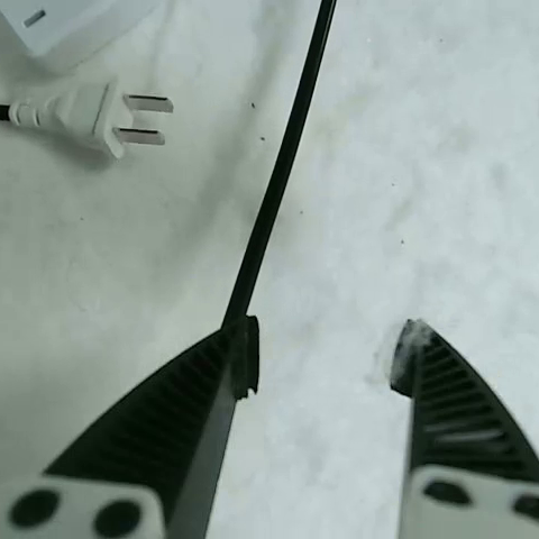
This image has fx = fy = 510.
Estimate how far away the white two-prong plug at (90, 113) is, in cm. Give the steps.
True size: about 2.1 cm
Edge pixels: (81, 142), (100, 84)
Size in the image = sqrt((100 - 81)^2 + (142 - 84)^2) = 61 px
Depth = focal length * true size / size in the image = 510 * 2.1 / 61 = 17.6 cm
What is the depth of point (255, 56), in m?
0.178
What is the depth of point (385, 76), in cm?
17.9
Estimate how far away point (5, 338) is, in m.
0.178
